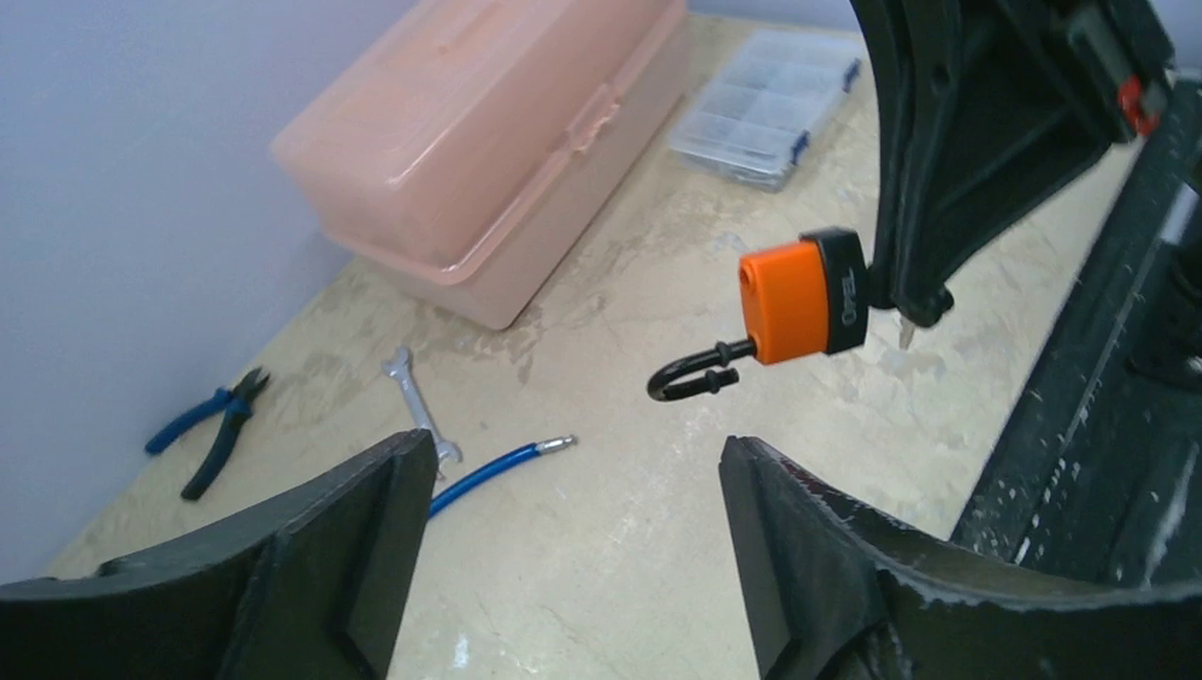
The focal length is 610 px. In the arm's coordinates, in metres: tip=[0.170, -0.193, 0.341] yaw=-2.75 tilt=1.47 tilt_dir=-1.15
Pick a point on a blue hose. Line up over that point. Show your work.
Blue hose: pixel (523, 454)
Going straight down, the gripper lands at: (736, 658)
Gap right in the image ≈ -0.163 m
Gap up in the image ≈ 0.167 m
Image right, in the arm's axes = (cos(yaw), sin(yaw)) = (cos(-2.75), sin(-2.75)) = (-0.924, -0.382)
Image up, in the arm's axes = (-sin(yaw), cos(yaw)) = (0.382, -0.924)
Move = gap right * image right + gap up * image up = -0.163 * (-0.924, -0.382) + 0.167 * (0.382, -0.924) = (0.214, -0.092) m
Goal = tip + move = (0.170, -0.193) + (0.214, -0.092) = (0.384, -0.285) m
Length of the move = sqrt(0.214^2 + (-0.092)^2) = 0.233 m
Lined up already (within 0.02 m)? 0.233 >= 0.02, so no
